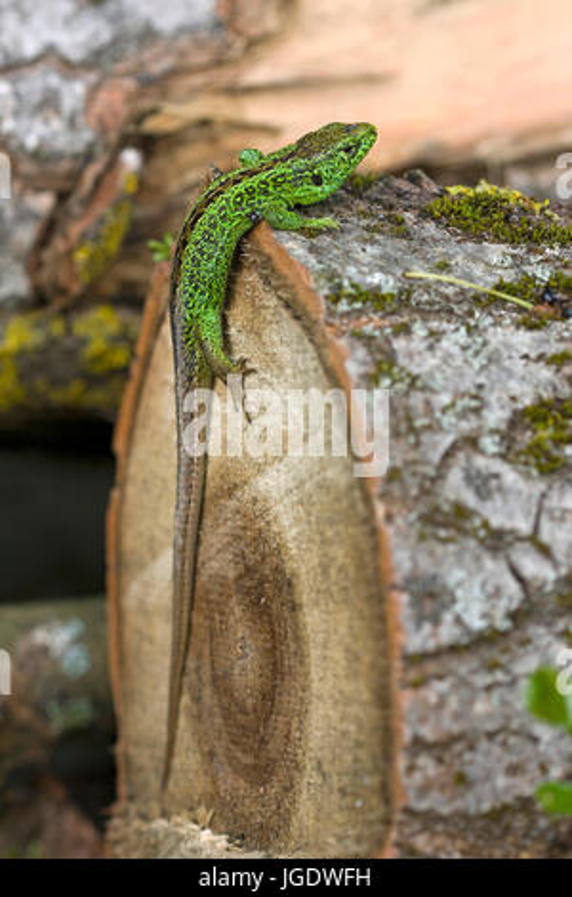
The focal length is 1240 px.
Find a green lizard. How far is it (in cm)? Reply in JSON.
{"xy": [203, 317], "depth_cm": 29.2}
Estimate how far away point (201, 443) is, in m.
0.294
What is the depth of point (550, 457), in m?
0.249
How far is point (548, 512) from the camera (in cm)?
24.5
